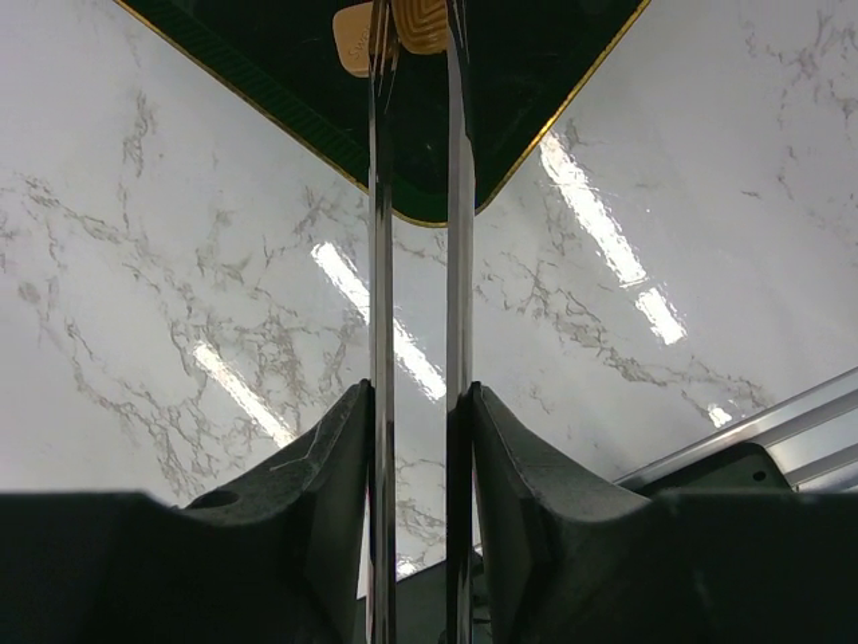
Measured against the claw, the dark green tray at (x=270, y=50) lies left.
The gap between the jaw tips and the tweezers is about three centimetres.
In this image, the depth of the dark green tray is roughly twenty-three centimetres.
